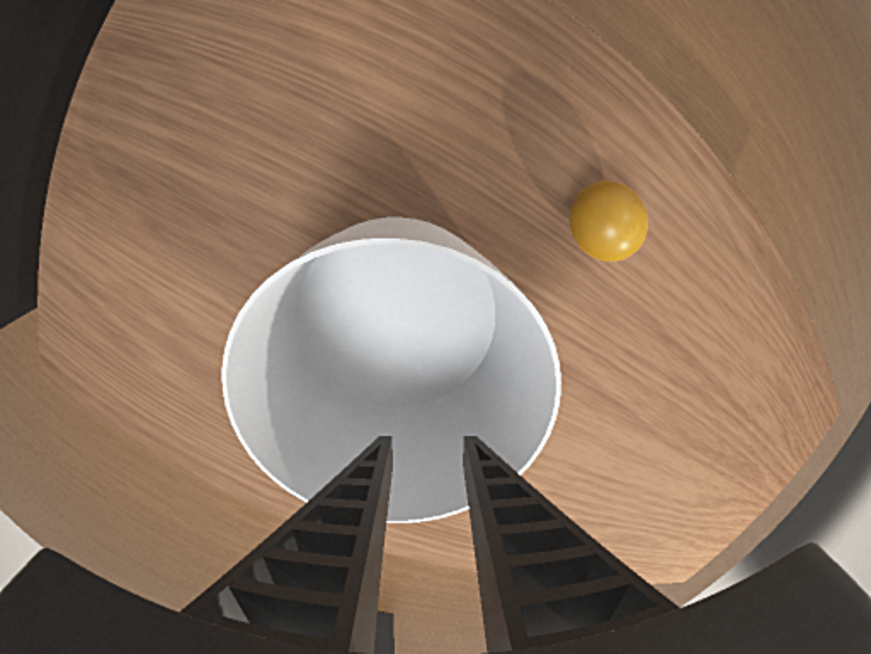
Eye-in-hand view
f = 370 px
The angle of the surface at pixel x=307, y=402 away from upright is 3°.
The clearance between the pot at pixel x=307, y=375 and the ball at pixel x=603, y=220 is 0.062 m.
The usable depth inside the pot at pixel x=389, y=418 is 0.115 m.
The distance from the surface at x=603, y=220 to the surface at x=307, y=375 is 0.235 m.
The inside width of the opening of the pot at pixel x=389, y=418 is 0.162 m.
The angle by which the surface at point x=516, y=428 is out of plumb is 1°.
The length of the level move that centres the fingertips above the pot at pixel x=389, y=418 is 0.033 m.
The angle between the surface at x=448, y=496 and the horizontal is 89°.
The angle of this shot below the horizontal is 66°.
